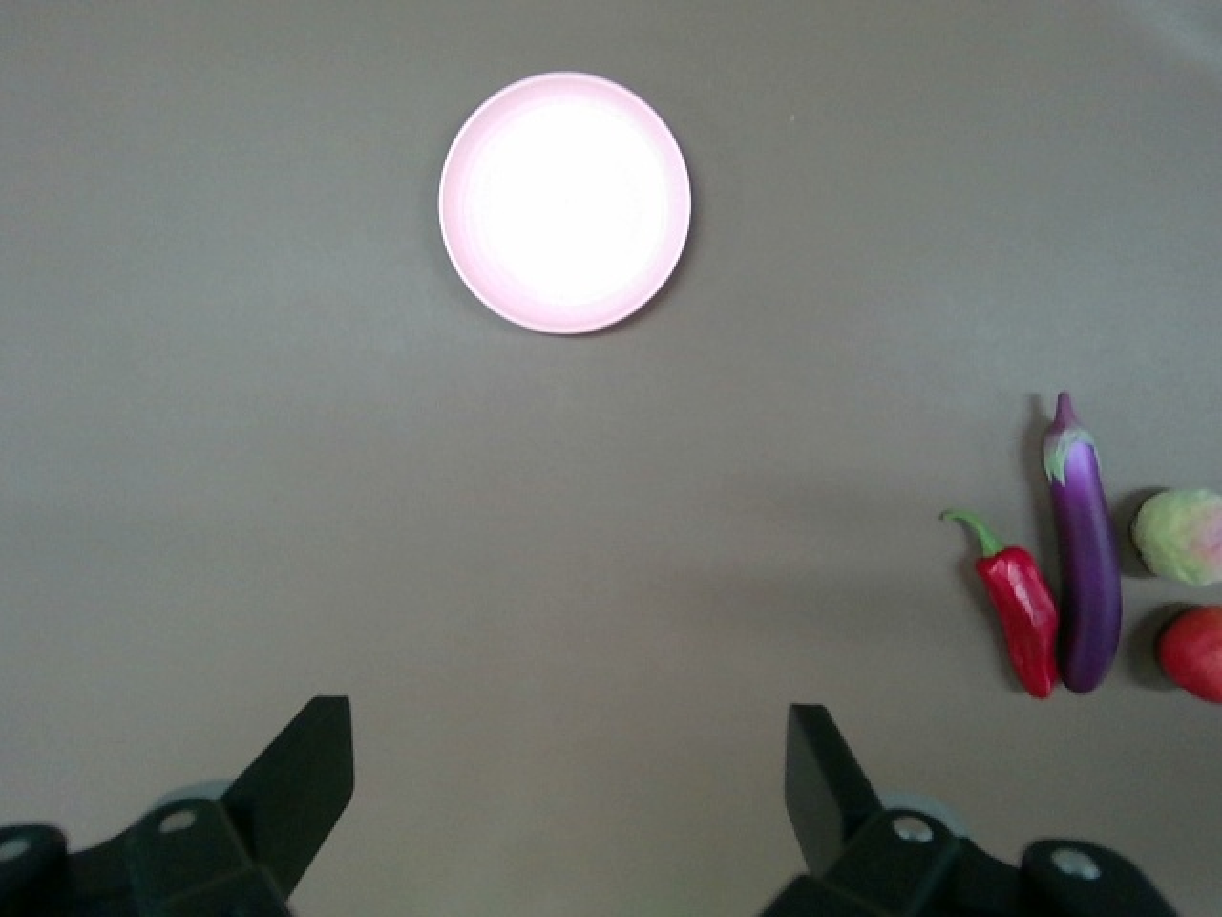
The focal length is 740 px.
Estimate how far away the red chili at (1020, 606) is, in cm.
62.5
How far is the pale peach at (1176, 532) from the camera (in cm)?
59.4
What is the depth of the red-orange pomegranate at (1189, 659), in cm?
58.7
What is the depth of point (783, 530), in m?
0.630
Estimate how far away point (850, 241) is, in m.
0.603
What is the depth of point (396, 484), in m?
0.635
